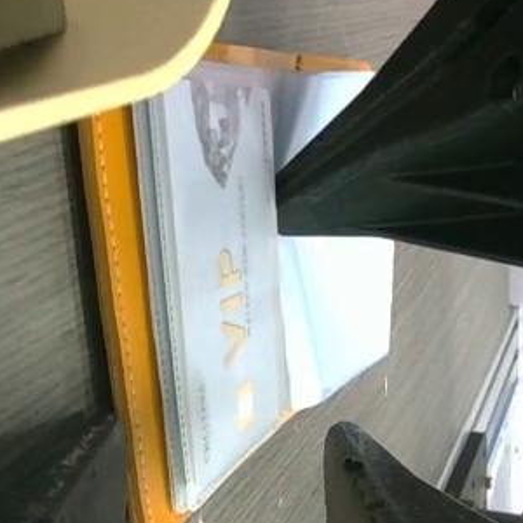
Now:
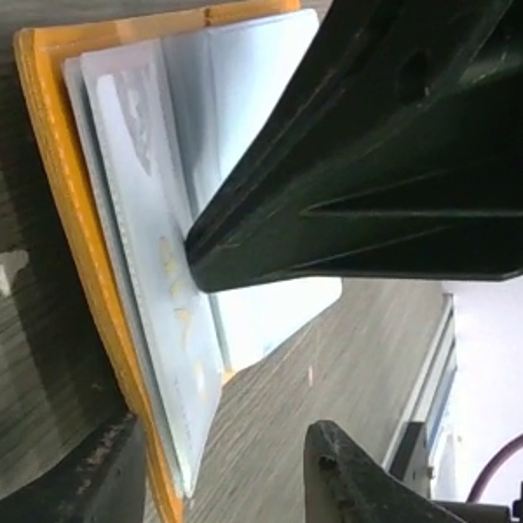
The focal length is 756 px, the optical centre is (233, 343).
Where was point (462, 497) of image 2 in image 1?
[518, 509]
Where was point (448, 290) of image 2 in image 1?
[514, 301]
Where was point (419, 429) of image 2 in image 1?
[480, 440]
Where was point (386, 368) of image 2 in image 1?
[451, 379]
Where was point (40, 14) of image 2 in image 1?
hidden
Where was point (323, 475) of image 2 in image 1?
on the gripper
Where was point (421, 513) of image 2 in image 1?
on the gripper
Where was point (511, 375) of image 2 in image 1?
out of view
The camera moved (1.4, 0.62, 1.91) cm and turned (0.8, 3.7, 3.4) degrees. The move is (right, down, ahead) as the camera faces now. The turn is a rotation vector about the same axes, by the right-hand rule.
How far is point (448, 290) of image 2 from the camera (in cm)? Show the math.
Match in image 1: (514, 301)
Lens distortion: small
Without the rotation = (514, 301) rotated by (-0.8, -3.7, -3.4) degrees = (457, 298)
Parallax in x = 457 - 448 = 9 px, too small to triangulate
Depth by eye ≈ 67.3 cm
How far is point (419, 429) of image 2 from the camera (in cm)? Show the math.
Match in image 1: (480, 440)
Lens distortion: small
Without the rotation = (480, 440) rotated by (-0.8, -3.7, -3.4) degrees = (433, 436)
Parallax in x = 433 - 419 = 14 px
Pixels from centre = 433 - 233 = 200 px
Depth = (focal length * move right - pixels from centre * move ahead) / parallax = (756 * 1.4 - 200 * 1.91) / 14 = (1058.4 - 382) / 14 = 676.4 / 14 = 48.3 cm
